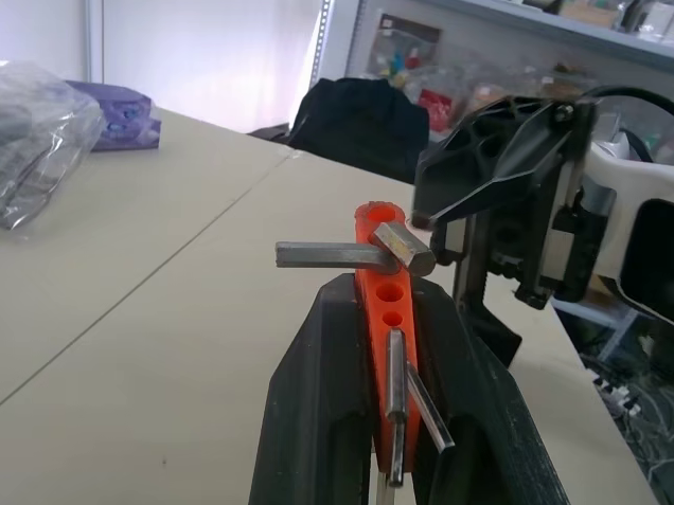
The picture puts point (35, 78) at a depth of 40.6 centimeters.
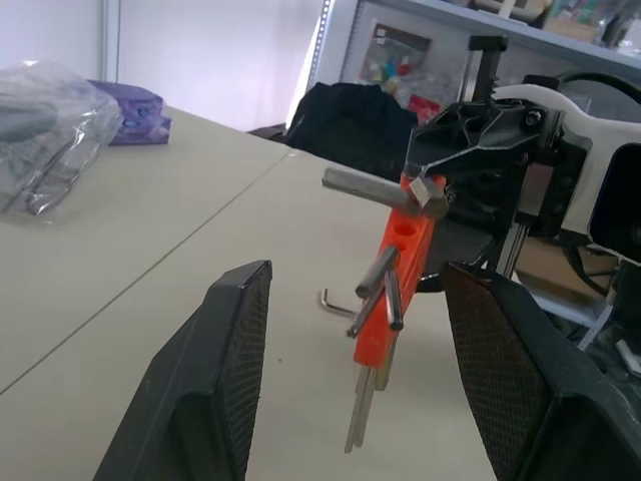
The picture puts point (467, 313) at a depth of 8.8 centimeters.
